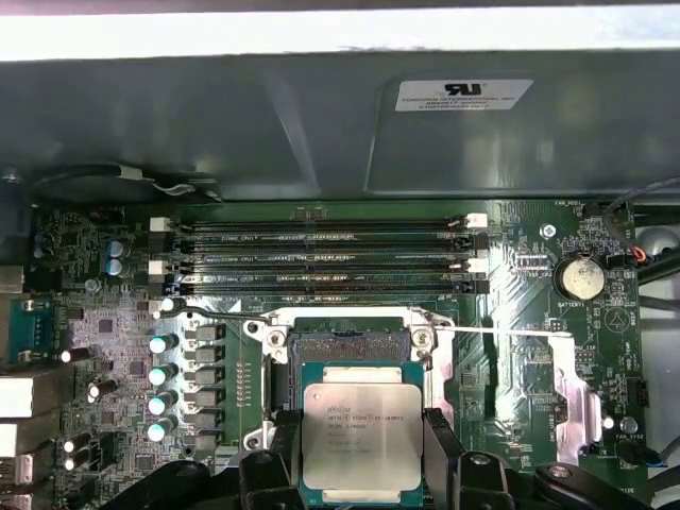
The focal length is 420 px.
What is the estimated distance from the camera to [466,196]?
207mm

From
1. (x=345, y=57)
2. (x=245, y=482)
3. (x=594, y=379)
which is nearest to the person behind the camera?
(x=345, y=57)

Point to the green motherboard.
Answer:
[521, 372]

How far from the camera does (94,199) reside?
20.2 centimetres

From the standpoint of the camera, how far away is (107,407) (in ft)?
0.68

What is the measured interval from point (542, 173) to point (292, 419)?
0.453ft

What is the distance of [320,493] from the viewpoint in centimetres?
15.0

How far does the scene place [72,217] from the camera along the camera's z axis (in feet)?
0.70

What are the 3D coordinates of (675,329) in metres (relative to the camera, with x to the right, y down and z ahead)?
(0.177, 0.037, 0.218)

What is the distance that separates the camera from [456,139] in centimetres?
13.2

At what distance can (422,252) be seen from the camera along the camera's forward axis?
0.21 m

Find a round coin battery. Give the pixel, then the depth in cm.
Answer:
[581, 278], 20.1 cm

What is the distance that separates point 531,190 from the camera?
202 mm

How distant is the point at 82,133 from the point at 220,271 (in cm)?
9.7

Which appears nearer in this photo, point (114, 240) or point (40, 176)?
point (40, 176)

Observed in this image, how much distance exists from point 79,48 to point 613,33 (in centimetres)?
8.0

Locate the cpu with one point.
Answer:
(361, 438)

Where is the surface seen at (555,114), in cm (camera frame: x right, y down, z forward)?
(5.9, -3.9, 11.3)

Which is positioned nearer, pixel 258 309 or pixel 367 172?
pixel 367 172

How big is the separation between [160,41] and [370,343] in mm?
164
